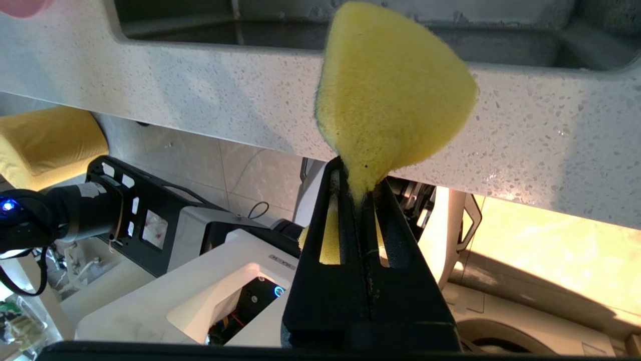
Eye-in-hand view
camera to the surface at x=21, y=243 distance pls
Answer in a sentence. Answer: Along the camera's viewing axis, the surface at x=21, y=243 is 418 millimetres out.
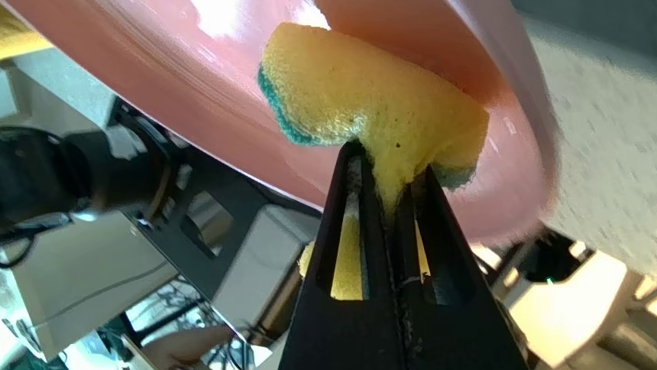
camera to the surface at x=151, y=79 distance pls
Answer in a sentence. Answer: Along the camera's viewing axis, the surface at x=151, y=79 is 229 millimetres out.
